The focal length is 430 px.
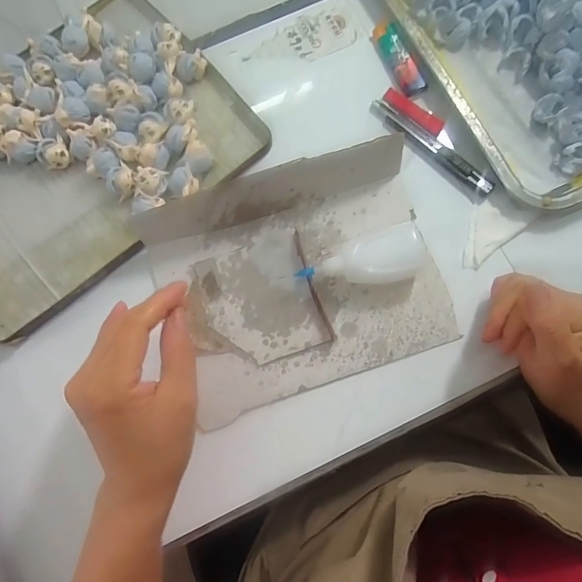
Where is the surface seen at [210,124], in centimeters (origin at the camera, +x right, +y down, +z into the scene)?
(-7.6, -15.7, 40.4)

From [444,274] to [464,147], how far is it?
0.12 meters

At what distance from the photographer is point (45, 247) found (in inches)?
14.65

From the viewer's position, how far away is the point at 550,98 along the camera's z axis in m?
0.39

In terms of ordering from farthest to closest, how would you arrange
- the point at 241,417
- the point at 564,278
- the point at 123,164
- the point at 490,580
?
the point at 564,278 → the point at 123,164 → the point at 241,417 → the point at 490,580

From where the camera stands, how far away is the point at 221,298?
0.36m

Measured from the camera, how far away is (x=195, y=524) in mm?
325

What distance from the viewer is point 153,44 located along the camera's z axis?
1.337 feet

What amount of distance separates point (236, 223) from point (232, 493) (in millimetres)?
223

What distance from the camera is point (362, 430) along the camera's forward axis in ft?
1.14

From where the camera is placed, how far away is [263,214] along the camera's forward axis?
1.231ft

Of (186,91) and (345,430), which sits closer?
(345,430)

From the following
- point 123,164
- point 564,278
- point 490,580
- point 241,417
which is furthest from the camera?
point 564,278

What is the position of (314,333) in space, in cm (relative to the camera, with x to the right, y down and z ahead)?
(1.9, 3.6, 35.4)

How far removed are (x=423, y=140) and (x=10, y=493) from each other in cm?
45.5

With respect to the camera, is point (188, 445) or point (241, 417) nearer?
point (188, 445)

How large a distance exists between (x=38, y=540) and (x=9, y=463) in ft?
0.21

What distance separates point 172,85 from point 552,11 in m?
0.35

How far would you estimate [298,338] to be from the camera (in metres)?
0.35

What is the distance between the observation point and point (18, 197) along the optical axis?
38.9 centimetres

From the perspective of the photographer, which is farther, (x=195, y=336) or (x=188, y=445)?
(x=195, y=336)

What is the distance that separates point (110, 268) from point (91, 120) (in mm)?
137

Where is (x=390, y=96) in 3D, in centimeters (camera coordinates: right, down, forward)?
(9.4, -18.5, 40.4)
